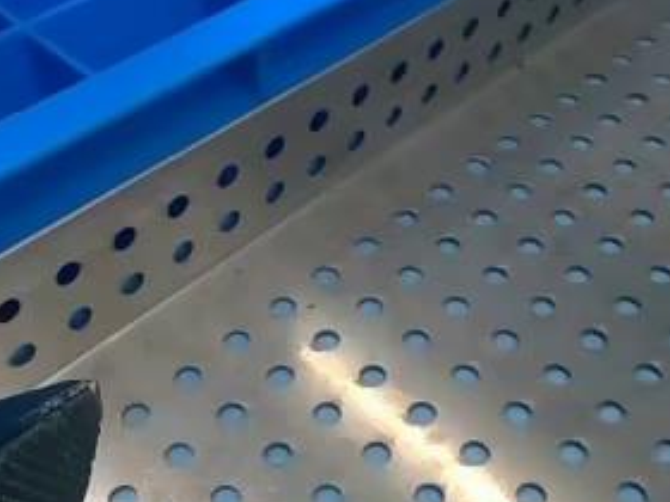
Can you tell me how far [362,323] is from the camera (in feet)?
0.809

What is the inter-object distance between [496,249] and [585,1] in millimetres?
120

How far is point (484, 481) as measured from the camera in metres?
0.214

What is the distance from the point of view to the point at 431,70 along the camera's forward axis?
28.8 centimetres

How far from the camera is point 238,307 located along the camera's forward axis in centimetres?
24.8

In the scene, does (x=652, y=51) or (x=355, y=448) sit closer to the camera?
(x=355, y=448)

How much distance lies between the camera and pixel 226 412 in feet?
0.744

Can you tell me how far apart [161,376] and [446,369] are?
0.071 metres

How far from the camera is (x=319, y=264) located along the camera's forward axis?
260mm

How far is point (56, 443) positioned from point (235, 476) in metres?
0.131

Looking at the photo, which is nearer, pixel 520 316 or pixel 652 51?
pixel 520 316

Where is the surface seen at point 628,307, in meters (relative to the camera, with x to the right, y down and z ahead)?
(0.079, 0.015, 0.257)

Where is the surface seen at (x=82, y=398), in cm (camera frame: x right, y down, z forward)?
(-2.5, 1.5, 9.4)

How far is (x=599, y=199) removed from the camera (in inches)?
11.15

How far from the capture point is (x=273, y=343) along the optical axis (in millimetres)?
240

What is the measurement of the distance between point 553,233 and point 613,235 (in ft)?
0.056

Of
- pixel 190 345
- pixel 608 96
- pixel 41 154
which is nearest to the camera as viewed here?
pixel 41 154

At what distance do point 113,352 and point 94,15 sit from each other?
0.099 m

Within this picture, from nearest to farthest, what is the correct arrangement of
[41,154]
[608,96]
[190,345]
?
1. [41,154]
2. [190,345]
3. [608,96]

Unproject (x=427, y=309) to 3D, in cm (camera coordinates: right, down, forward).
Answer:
(2.4, 1.6, 25.1)

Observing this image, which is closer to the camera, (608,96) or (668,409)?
(668,409)

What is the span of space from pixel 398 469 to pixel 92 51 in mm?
148

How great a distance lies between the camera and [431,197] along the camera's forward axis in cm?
28.2
